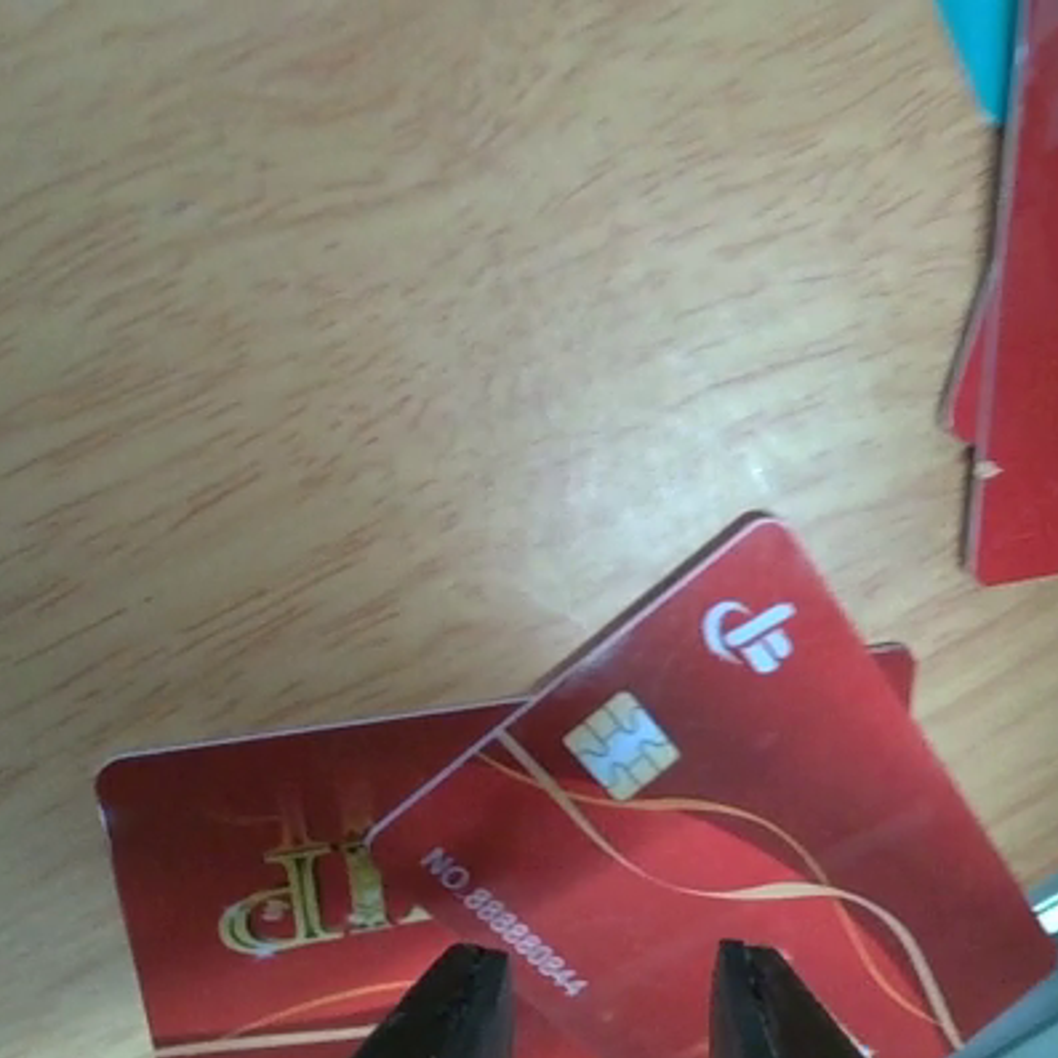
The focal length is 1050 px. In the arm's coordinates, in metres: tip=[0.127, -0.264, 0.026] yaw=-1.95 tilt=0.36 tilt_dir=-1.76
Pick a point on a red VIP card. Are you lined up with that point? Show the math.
Red VIP card: at (715, 779)
Spot straight below the gripper: (550, 880)
Offset right in the picture ≈ 0.019 m
Offset up in the picture ≈ 0.009 m
Picture right, in the arm's axes = (cos(yaw), sin(yaw)) = (cos(-1.95), sin(-1.95)) = (-0.370, -0.929)
Picture up, in the arm's axes = (-sin(yaw), cos(yaw)) = (0.929, -0.370)
Move = offset right × picture right + offset up × picture up = 0.019 × (-0.370, -0.929) + 0.009 × (0.929, -0.370) = (0.001, -0.021) m
Goal = tip + move = (0.127, -0.264) + (0.001, -0.021) = (0.128, -0.285) m
Distance to move = √(0.001² + (-0.021)²) = 0.021 m
Lined up (within 0.02 m)? 0.021 ≥ 0.02, so no
